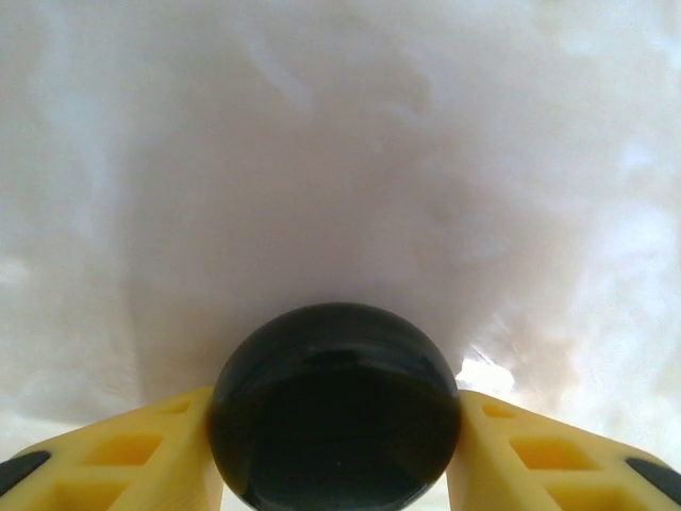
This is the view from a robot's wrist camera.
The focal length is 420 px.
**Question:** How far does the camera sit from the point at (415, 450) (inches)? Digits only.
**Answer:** 3.0

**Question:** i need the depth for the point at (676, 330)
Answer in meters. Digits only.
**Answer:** 0.101

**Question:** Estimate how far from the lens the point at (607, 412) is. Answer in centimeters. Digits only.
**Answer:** 10.9

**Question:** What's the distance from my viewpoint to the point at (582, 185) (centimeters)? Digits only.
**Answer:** 8.6

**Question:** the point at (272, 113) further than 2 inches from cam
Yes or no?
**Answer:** Yes.

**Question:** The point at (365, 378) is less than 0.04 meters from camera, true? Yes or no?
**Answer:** No.

